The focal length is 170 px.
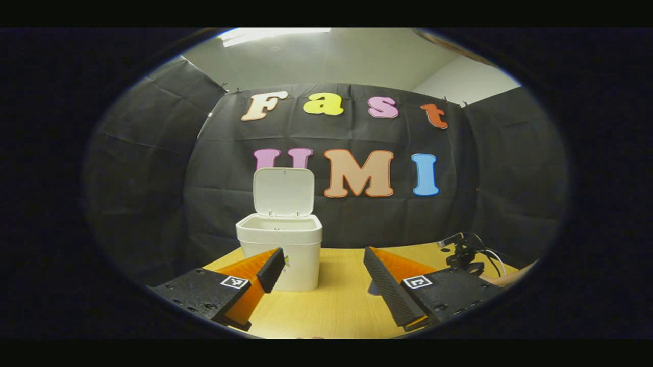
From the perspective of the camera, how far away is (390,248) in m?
0.750

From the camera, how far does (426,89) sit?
1299mm

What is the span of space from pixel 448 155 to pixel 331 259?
91.2cm

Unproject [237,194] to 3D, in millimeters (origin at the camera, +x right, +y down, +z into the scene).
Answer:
(-488, 60, 783)

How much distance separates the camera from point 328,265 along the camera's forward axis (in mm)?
583

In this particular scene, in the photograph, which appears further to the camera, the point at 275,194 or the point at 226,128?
the point at 226,128

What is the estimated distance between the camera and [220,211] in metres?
0.765

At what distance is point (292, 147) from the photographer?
81.5cm

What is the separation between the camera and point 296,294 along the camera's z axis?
0.359m

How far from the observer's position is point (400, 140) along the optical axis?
2.584 ft

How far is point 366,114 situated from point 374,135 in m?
0.153

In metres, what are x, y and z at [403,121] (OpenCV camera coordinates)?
(0.450, -0.421, 0.789)

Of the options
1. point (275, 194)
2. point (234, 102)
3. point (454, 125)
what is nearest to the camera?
point (275, 194)

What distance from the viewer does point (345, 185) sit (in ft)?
2.612

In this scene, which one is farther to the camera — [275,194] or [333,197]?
[333,197]

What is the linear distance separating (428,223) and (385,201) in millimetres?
310

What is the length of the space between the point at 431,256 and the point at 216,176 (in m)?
1.255

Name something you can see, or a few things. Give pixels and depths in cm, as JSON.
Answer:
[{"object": "wooden bench", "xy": [331, 306], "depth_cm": 31.2}, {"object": "white bin", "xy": [301, 260], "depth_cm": 34.9}]
